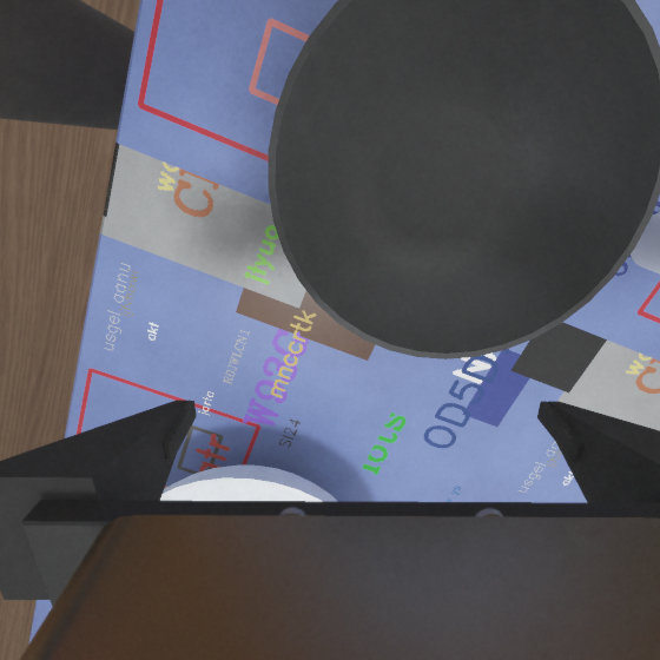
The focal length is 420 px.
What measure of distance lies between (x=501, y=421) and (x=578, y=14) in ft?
0.671

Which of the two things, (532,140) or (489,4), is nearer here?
(489,4)

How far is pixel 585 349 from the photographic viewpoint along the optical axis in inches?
9.59

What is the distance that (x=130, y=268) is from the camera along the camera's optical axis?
0.763 ft

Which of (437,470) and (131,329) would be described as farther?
(437,470)

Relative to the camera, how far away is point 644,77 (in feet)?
0.516

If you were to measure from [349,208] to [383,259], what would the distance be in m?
0.031

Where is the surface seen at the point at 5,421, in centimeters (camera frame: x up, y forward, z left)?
(-30.8, 142.6, 109.4)

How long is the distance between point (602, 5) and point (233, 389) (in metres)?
0.244

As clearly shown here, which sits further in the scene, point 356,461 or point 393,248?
point 356,461

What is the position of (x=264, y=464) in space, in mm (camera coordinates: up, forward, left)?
(-90, 283, 44)

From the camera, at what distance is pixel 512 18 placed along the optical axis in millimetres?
167

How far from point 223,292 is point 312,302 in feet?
0.165

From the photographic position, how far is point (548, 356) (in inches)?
9.68

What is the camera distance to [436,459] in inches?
10.89

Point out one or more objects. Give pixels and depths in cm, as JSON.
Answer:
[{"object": "bowl", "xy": [466, 165], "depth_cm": 20.4}]

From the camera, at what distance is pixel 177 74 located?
7.72 inches

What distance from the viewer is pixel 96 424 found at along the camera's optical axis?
10.78 inches
